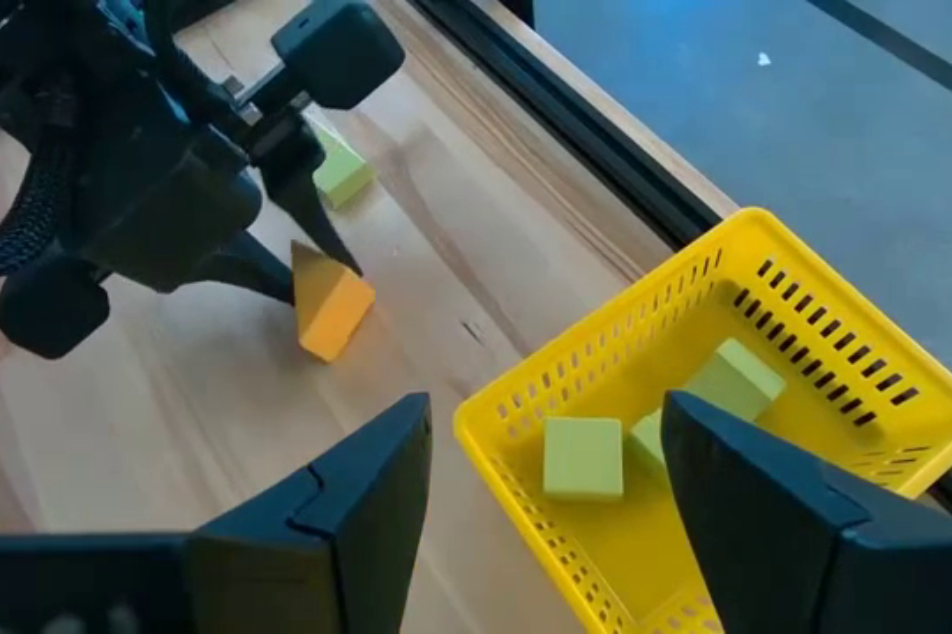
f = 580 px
### If someone viewed this photo upside down, would the light green block at pixel [580, 439] look lower than the orange block at pixel [334, 291] to them?
no

### Is a rightward move in the image the correct choice for getting from the orange block at pixel [334, 291] to the light green block at pixel [580, 439]?
yes

### If a scanner swept across the photo starting from its left edge, which would it reach first, the light green block at pixel [580, 439] or the orange block at pixel [334, 291]?
the orange block

### For a loop over y counting up from 0 in top-left-origin pixel coordinates, which is reached first, the orange block at pixel [334, 291] or the light green block at pixel [580, 439]?
the orange block

